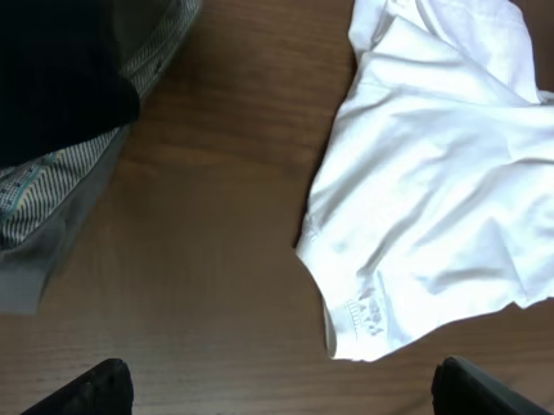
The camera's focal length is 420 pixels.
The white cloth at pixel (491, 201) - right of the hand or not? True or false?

True.

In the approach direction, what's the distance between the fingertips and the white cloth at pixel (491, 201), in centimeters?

27.8 cm.

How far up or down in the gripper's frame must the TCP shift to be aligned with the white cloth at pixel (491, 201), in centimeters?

Down 6.8 cm.

